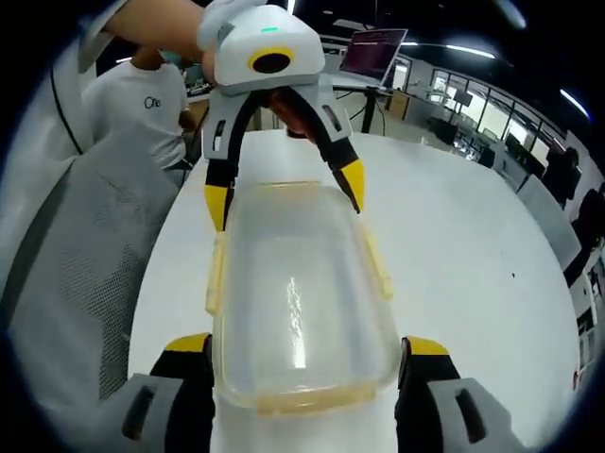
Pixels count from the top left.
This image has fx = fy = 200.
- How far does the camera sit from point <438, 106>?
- 3239mm
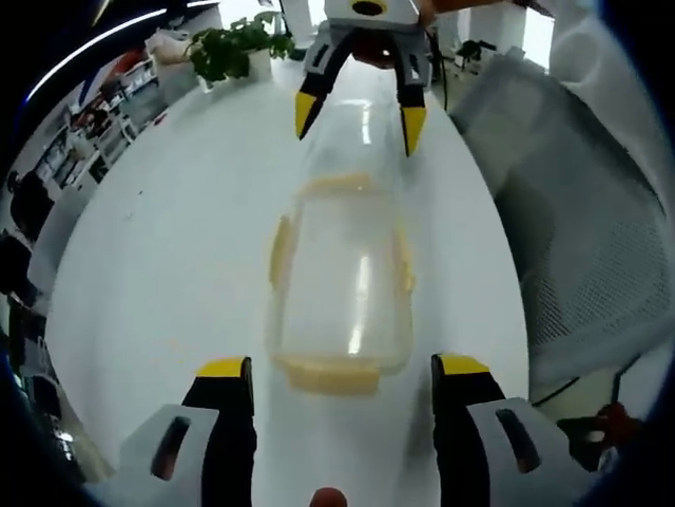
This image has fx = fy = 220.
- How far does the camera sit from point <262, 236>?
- 219mm
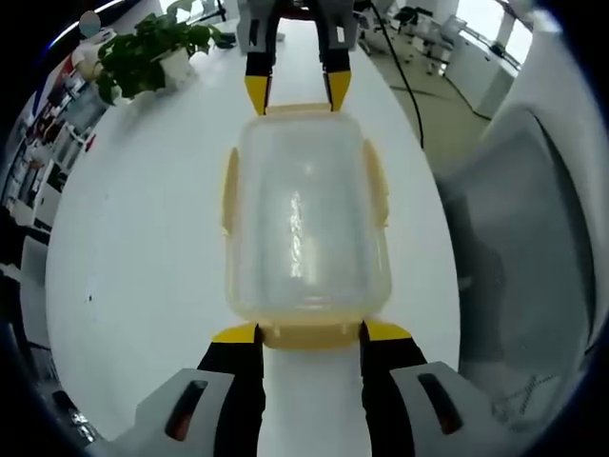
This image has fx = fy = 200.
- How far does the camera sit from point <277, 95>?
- 306mm
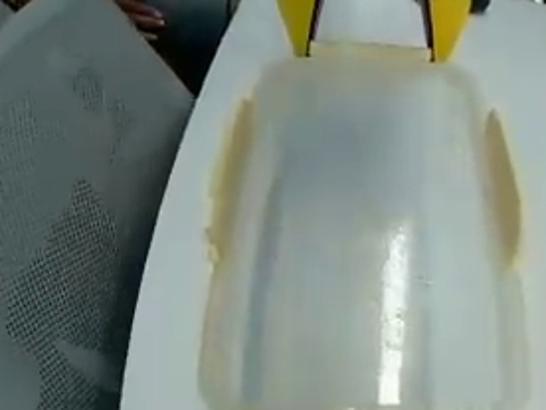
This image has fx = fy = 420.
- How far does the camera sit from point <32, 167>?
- 256mm
